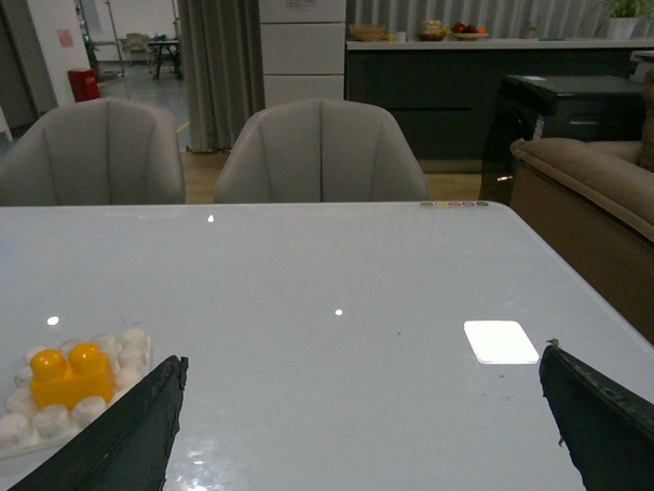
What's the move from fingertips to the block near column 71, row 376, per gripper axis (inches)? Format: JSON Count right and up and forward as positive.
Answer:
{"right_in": -8.6, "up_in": -8.0, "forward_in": 7.9}
